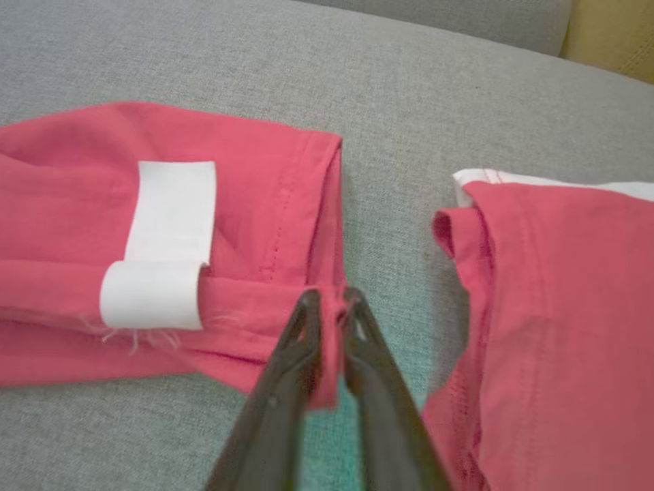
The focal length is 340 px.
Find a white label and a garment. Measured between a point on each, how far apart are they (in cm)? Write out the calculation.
White label: pixel (169, 245), depth ~ 10.8 cm
Garment: pixel (26, 204), depth ~ 11.5 cm
Offset across the image ~ 5.7 cm
Depth offset = 11.5 - 10.8 = 0.7 cm
Distance = sqrt(offset across the image**2 + depth offset**2) = sqrt(5.7**2 + 0.7**2) = 5.7 cm
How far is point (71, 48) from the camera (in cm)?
17.7
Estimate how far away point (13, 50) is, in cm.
17.4
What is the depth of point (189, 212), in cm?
11.2
